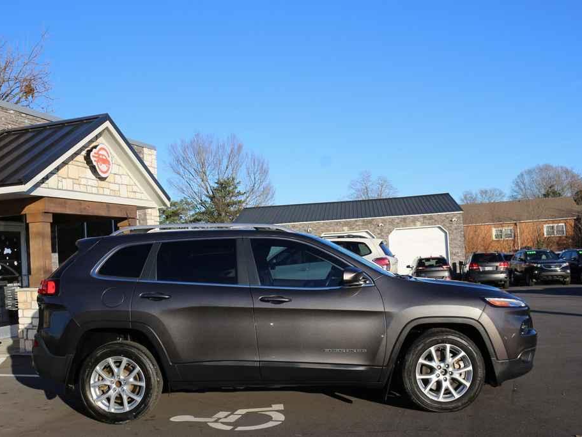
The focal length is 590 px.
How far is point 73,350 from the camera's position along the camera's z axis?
19.1ft

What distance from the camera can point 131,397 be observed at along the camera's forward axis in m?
5.74

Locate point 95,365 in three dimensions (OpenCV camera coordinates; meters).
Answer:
(-1.94, 1.45, 5.78)

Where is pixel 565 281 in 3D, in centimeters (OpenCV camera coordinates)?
(1109, 253, 2390)

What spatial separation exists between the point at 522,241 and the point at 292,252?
154 ft

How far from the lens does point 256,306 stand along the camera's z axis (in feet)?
18.6

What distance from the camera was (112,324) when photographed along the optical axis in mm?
5780

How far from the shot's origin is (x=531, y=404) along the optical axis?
19.3ft

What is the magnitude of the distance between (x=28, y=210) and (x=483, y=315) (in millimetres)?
8525

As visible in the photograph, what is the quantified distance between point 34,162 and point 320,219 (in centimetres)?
2795

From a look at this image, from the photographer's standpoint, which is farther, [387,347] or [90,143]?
[90,143]

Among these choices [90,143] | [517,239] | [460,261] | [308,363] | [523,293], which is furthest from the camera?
[517,239]

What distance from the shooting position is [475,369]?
18.6ft

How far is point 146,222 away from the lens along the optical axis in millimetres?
17187

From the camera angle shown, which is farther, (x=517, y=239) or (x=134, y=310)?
(x=517, y=239)

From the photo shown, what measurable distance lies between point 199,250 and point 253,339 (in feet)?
3.60

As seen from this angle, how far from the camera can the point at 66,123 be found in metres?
12.6

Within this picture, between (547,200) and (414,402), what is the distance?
165 feet

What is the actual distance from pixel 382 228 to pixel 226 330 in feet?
101

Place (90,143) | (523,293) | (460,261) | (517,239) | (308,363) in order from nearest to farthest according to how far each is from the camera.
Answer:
(308,363) < (90,143) < (523,293) < (460,261) < (517,239)

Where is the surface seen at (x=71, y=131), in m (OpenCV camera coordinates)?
(-4.54, -1.80, 12.07)

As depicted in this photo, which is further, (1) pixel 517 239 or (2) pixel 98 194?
(1) pixel 517 239

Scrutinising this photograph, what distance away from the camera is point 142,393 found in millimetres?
5731
